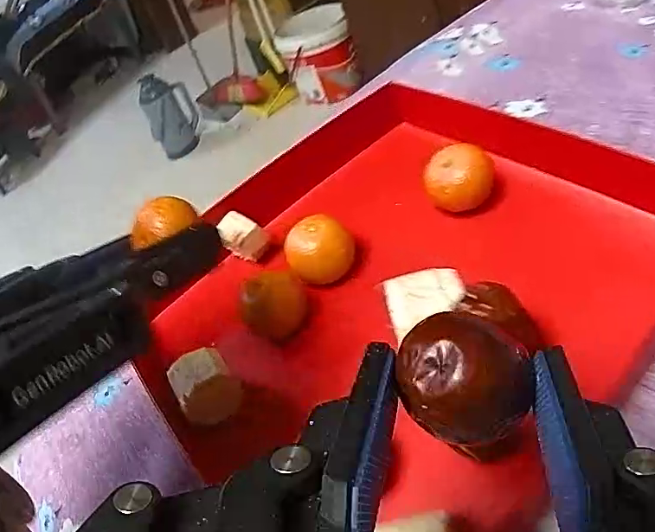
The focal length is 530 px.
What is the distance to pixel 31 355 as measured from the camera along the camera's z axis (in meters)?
0.11

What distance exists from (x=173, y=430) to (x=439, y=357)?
0.15 metres

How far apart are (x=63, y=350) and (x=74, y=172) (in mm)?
2851

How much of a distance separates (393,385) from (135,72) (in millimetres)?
3854

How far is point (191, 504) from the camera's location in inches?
3.21

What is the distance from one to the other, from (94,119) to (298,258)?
10.763 ft

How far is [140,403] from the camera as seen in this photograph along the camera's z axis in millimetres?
270

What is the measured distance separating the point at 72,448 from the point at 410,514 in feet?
0.62

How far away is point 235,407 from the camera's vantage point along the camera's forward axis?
0.774 feet

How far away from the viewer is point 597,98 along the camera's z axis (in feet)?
1.01

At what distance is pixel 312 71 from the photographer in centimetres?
191.1

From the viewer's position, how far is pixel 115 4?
3344 mm

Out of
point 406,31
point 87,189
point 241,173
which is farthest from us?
point 87,189

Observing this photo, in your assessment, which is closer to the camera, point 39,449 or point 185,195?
point 39,449

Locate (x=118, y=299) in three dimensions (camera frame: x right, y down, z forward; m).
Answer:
(-0.055, 0.009, 0.132)

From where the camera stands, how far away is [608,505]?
0.220 feet

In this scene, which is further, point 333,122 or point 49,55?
point 49,55

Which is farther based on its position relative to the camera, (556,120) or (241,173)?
(241,173)

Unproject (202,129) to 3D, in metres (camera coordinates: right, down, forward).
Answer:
(-0.579, -0.592, 2.297)

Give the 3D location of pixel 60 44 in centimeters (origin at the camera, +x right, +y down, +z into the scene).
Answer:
(-202.1, -148.1, 325.0)

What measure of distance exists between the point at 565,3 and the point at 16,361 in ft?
1.68

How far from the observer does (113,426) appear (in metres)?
0.26

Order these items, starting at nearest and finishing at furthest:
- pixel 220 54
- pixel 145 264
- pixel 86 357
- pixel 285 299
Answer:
pixel 86 357
pixel 145 264
pixel 285 299
pixel 220 54
